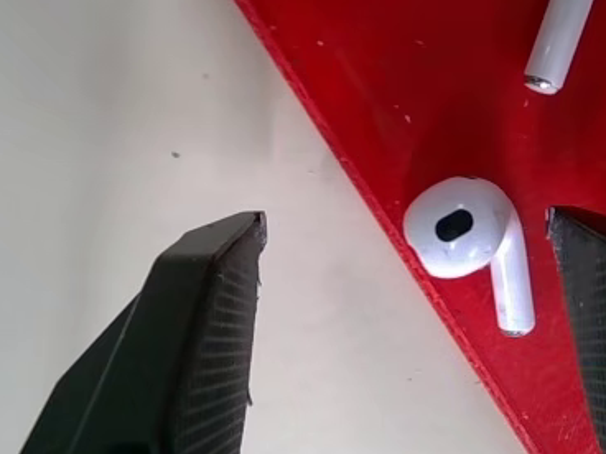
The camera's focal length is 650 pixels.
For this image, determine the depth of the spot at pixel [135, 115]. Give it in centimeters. Approximately 13.0 centimetres.
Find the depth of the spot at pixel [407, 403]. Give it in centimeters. It's about 14.1 centimetres away.
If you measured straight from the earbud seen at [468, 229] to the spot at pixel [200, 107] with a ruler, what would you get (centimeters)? About 5.6 centimetres apart.
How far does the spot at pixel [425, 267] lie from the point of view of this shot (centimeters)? It's roughly 11.2 centimetres from the lens.
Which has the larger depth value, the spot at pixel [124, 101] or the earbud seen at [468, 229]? The spot at pixel [124, 101] is further.
